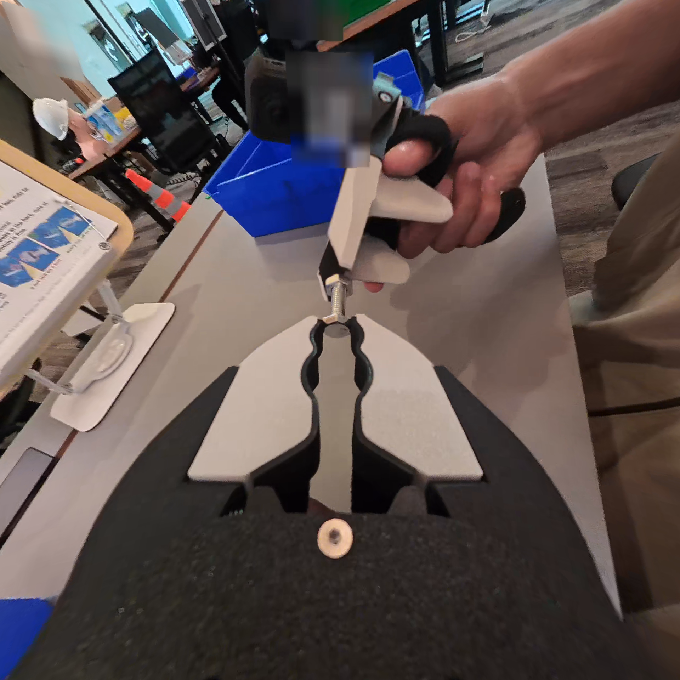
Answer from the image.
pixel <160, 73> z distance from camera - 81.9 in
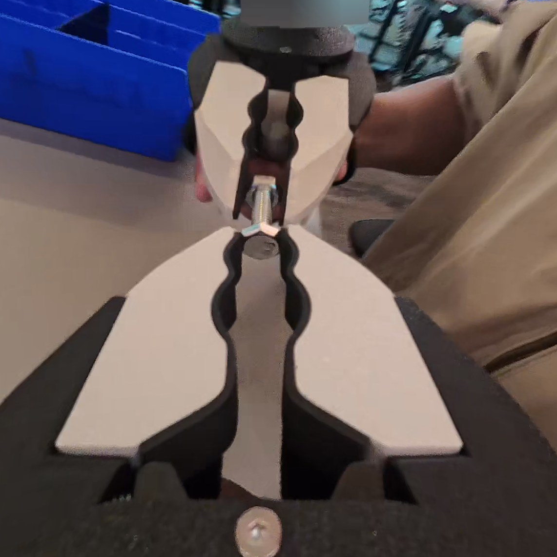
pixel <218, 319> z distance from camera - 3.5 in
